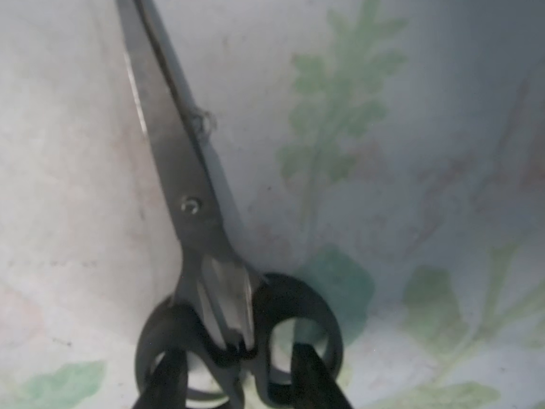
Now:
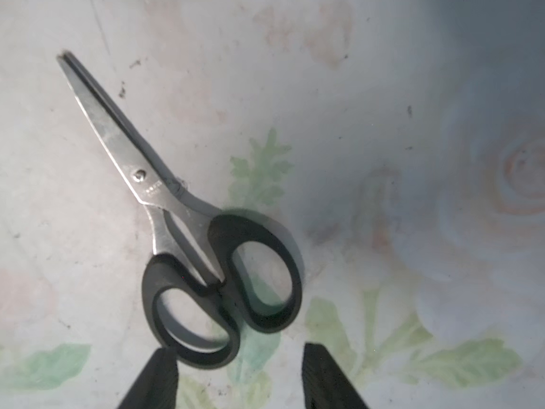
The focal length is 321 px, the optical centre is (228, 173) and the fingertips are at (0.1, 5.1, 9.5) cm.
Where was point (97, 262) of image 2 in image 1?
[88, 258]
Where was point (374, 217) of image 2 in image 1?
[535, 136]
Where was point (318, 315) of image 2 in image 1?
[422, 288]
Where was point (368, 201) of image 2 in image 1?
[531, 110]
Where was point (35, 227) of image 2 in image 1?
out of view
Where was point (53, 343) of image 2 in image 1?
[53, 364]
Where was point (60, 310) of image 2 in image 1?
[51, 326]
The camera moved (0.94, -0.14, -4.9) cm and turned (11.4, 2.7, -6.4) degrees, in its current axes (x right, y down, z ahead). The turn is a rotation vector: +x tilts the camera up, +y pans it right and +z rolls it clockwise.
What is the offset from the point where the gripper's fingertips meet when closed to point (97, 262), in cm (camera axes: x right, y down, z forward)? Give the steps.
Match in image 1: (88, 258)
Lens distortion: small
Corrected for the turn = (88, 258) rotated by (-11.4, -2.7, 6.4) degrees = (45, 315)
Shift in y = 315 − 262 = 53 px
Pixels from centre = 315 − 173 = 142 px
Depth = (focal length × move down − pixels from centre × move ahead) ÷ shift = (321 × (-0.14) − 142 × (-4.9)) ÷ 53 = (-44.94 − (-695.8)) ÷ 53 = 650.86 ÷ 53 = 12.3 cm
Right of the camera ≈ -5.0 cm
Down from the camera ≈ 3.2 cm
Offset = (right, down, depth) − fingertips = (-5.0, 3.2, 12.3) − (0.1, 5.1, 9.5) = (-5.1, -1.9, 2.8) cm
Would closing now pinch that exact spot? no
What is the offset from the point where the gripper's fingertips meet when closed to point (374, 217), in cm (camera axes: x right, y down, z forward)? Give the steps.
Match in image 1: (535, 136)
Lens distortion: small
Corrected for the turn = (535, 136) rotated by (-11.4, -2.7, 6.4) degrees = (508, 233)
Shift in x = 508 − 374 = 134 px
Pixels from centre = 508 − 228 = 280 px
Depth = (focal length × move right − pixels from centre × move ahead) ÷ shift = (321 × 0.94 − 280 × (-4.9)) ÷ 134 = (301.74 − (-1372)) ÷ 134 = 1673.74 ÷ 134 = 12.5 cm
Right of the camera = (x − centre x) × depth ÷ focal length = (374 − 228) × 12.5 ÷ 321 = 5.7 cm
Down from the camera = (y − centre y) × depth ÷ focal length = (217 − 173) × 12.5 ÷ 321 = 1.7 cm
Offset = (right, down, depth) − fingertips = (5.7, 1.7, 12.5) − (0.1, 5.1, 9.5) = (5.6, -3.4, 3.0) cm
Would closing now pinch that exact spot? no
